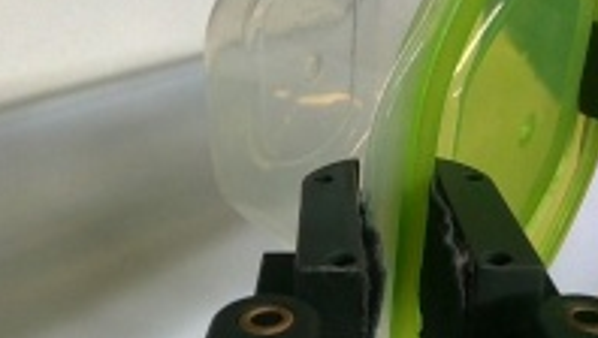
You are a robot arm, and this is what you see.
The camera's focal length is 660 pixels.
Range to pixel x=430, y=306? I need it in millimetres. 94
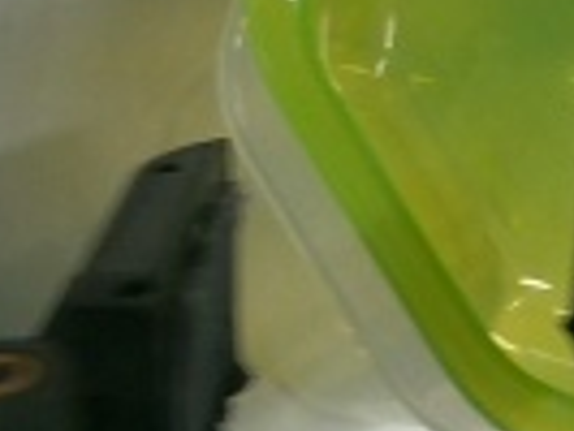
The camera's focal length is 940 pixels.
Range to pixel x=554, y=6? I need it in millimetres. 137
